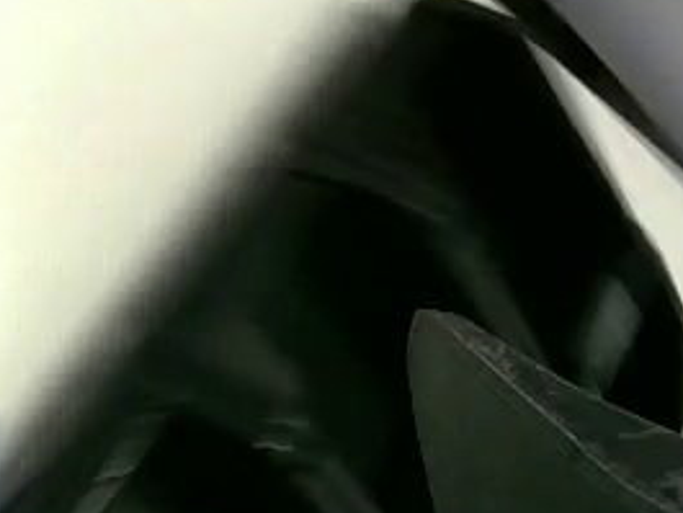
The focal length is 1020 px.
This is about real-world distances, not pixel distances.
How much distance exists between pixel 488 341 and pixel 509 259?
463 mm

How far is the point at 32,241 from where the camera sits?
0.372 metres

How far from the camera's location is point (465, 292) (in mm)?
442

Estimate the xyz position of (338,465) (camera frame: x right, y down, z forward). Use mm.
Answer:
(-2, 76, 376)

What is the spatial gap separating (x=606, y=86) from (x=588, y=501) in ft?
2.234

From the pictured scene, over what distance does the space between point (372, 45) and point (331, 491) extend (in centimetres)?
21.6

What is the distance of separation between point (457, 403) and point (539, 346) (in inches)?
15.95

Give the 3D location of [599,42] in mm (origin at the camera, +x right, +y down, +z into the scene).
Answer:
(166, -141, 697)

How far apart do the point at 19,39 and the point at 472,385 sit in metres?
0.300

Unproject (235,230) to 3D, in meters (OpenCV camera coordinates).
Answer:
(-0.043, -0.010, 0.410)

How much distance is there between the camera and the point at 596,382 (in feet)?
1.654

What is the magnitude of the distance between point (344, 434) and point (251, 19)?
0.200 meters

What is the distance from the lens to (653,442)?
100 millimetres

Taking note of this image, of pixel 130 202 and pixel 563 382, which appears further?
pixel 130 202

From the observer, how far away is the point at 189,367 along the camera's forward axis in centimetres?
36.6

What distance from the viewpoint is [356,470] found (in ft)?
1.620

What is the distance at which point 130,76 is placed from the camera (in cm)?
41.2

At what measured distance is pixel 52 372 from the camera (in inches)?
14.76

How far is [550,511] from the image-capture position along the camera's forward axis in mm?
100
